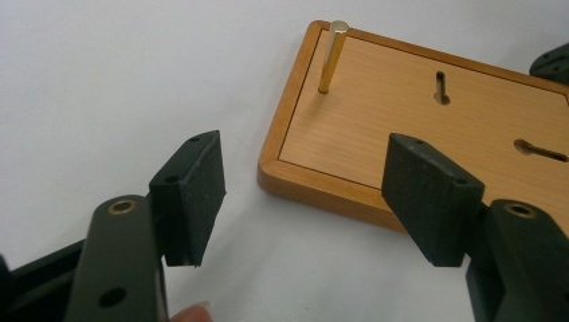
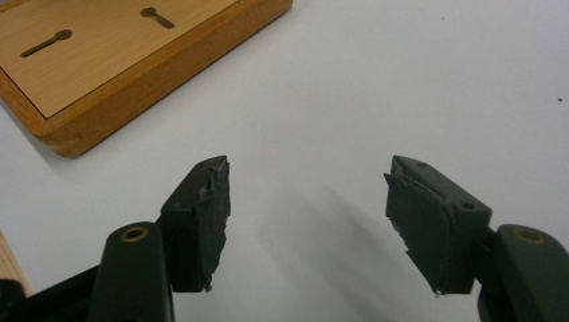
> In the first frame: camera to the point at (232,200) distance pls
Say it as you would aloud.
one hundred forty-one millimetres
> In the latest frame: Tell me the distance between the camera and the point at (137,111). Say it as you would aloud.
one hundred fifty-three millimetres
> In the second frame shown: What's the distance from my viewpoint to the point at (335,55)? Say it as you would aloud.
one hundred seventy-six millimetres
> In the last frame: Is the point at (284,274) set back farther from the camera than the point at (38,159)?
no
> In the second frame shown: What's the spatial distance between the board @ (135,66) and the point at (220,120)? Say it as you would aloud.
fifty millimetres
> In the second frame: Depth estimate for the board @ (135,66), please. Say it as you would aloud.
one hundred forty-six millimetres
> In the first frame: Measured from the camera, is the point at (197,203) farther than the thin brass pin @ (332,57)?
no
